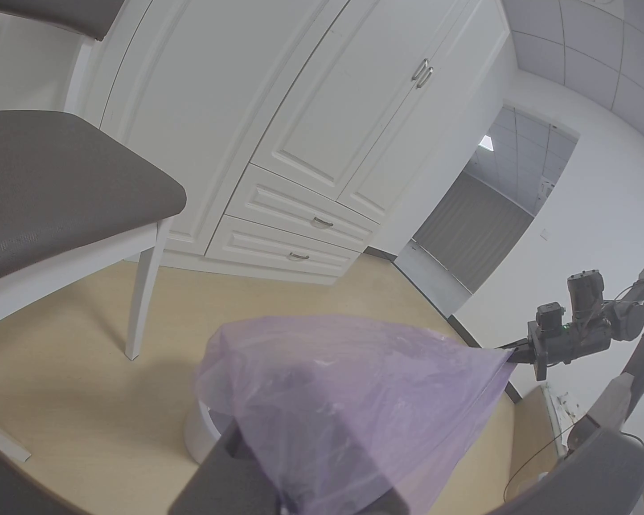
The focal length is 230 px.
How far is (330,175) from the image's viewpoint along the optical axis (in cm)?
80.4

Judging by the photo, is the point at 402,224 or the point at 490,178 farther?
the point at 490,178

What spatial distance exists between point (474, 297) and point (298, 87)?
95.75 inches

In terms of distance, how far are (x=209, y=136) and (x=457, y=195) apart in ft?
24.114

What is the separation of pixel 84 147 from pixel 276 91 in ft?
1.582

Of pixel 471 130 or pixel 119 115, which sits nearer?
pixel 119 115

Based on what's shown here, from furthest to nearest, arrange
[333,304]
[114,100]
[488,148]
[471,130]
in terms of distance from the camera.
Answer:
[488,148] → [471,130] → [333,304] → [114,100]

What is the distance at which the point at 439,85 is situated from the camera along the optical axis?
767 mm

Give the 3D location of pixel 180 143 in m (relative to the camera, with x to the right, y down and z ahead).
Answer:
(-0.346, -0.288, 0.471)

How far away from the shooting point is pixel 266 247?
873mm

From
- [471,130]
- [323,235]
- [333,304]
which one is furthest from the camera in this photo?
[471,130]

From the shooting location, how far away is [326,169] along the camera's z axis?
0.778 meters

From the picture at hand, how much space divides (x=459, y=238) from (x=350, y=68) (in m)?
6.728

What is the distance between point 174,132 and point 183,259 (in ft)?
1.420

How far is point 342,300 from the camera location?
1.290 metres

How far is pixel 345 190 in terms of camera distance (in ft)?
2.927

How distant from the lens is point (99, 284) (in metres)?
0.465

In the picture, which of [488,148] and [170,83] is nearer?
[170,83]

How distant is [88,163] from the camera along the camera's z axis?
0.172 meters

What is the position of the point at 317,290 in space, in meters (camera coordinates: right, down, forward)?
(-0.022, 0.173, 1.219)

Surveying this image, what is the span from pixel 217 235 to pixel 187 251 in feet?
0.394

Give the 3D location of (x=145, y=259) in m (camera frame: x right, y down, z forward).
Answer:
(-0.266, 0.004, 0.289)

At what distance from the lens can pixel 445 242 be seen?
6.362 metres
